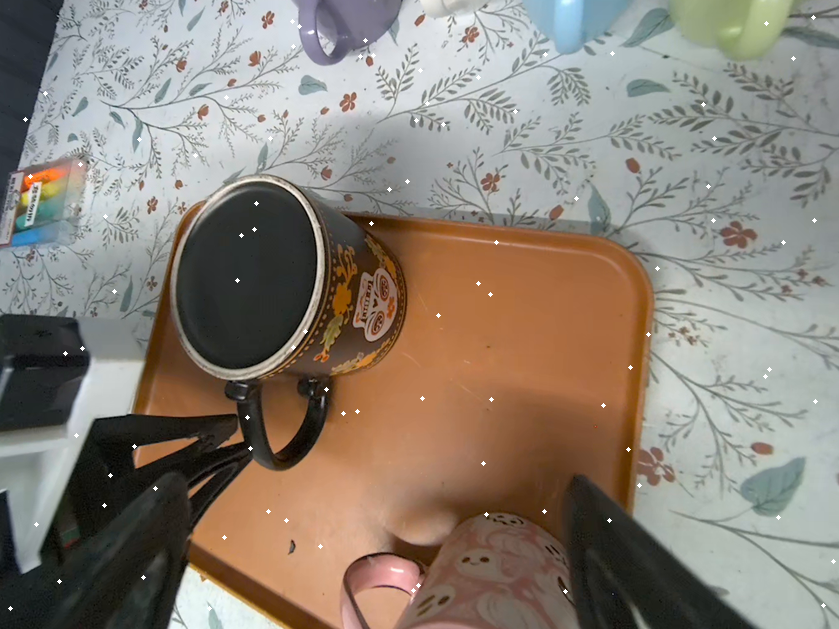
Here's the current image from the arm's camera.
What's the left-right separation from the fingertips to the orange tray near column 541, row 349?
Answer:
Right: 0.104 meters
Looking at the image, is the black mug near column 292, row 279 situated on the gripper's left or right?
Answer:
Left
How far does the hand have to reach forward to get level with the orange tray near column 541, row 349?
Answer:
Roughly 0.139 meters
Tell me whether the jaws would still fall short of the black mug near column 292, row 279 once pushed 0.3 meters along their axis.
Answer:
No
